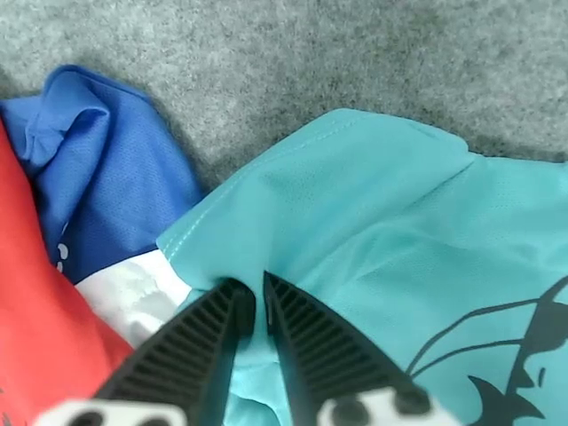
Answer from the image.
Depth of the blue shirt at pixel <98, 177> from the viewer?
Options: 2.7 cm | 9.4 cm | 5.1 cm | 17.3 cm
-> 17.3 cm
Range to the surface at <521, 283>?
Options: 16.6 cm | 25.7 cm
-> 16.6 cm
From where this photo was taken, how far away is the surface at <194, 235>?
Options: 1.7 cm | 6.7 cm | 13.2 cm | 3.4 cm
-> 13.2 cm
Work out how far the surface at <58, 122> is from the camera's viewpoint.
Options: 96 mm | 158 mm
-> 158 mm
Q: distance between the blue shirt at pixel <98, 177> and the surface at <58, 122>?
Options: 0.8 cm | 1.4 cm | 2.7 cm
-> 2.7 cm
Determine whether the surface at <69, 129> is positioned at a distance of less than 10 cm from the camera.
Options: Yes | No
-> No
